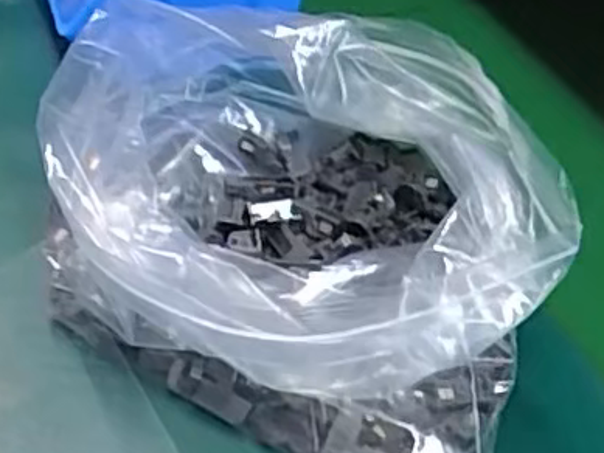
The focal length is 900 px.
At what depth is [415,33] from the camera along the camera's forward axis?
1.189ft

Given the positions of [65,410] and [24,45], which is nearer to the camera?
[65,410]

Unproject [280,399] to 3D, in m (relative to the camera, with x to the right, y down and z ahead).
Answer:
(-0.008, 0.065, 0.338)

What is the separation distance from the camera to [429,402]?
1.102 feet

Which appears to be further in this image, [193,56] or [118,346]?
[193,56]

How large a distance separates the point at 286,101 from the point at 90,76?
0.086 m

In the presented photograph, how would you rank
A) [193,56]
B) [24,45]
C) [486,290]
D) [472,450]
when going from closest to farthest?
[486,290], [472,450], [193,56], [24,45]

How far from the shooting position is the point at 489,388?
34.6cm

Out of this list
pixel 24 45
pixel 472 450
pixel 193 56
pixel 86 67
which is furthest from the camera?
pixel 24 45

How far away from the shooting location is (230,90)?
1.335 ft

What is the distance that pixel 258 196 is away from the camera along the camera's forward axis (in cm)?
37.1

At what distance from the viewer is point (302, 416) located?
13.19 inches

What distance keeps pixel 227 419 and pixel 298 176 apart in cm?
10.7

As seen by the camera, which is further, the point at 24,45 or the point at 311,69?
the point at 24,45

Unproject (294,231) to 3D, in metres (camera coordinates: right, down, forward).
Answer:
(-0.003, 0.002, 0.360)

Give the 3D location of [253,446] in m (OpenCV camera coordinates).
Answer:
(-0.018, 0.082, 0.336)

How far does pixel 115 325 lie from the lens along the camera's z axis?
335 millimetres

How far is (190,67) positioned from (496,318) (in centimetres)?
18.6

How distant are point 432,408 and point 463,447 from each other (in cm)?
1.8

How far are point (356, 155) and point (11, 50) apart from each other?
0.204 metres

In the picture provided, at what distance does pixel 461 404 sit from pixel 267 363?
8.9 cm

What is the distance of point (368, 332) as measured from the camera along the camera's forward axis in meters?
0.280

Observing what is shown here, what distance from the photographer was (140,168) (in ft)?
1.122
